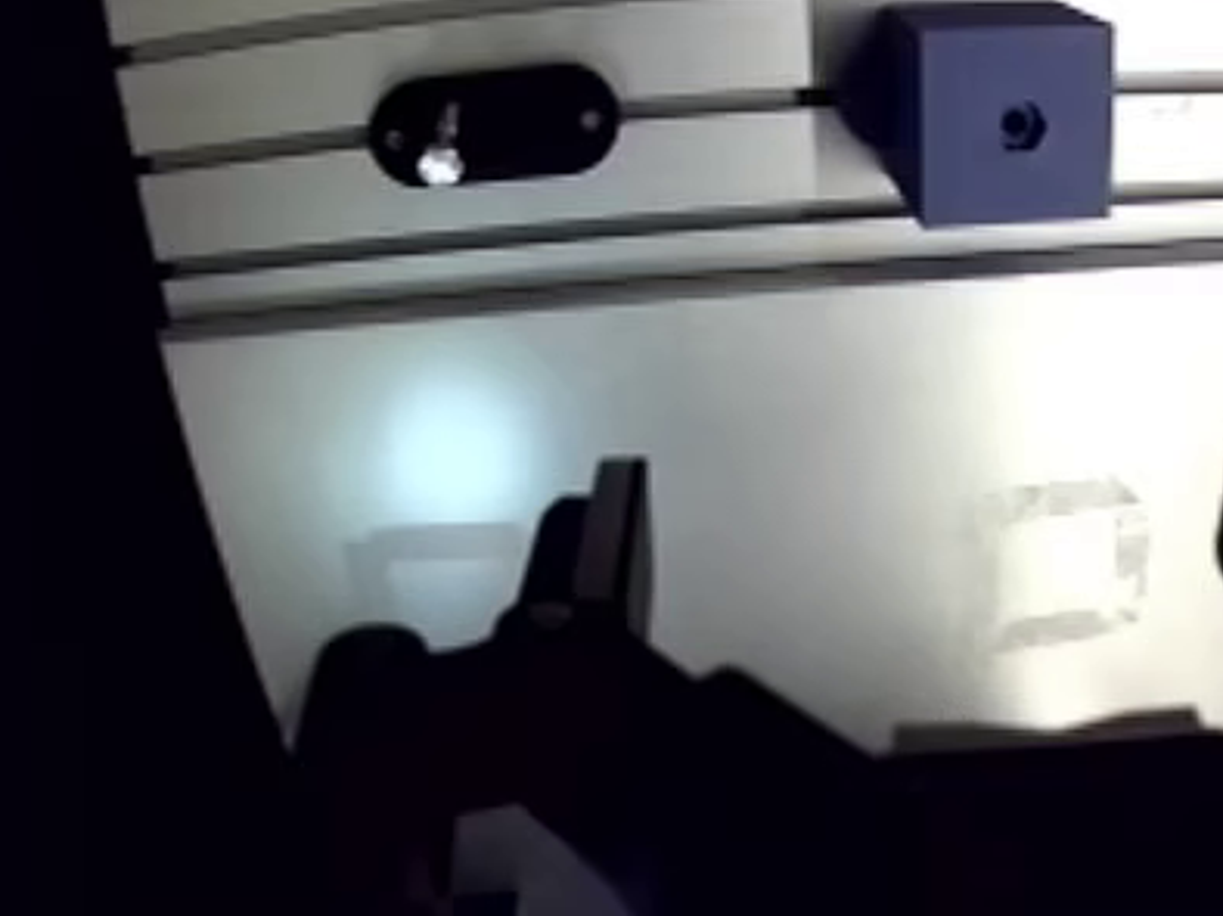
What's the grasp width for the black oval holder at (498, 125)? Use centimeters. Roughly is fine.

5 cm

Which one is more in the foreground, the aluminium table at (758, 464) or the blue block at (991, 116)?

The blue block

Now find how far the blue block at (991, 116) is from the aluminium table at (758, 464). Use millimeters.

198 mm

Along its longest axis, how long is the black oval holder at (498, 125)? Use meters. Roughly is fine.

0.11 m

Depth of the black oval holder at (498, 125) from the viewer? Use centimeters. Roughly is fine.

47 cm

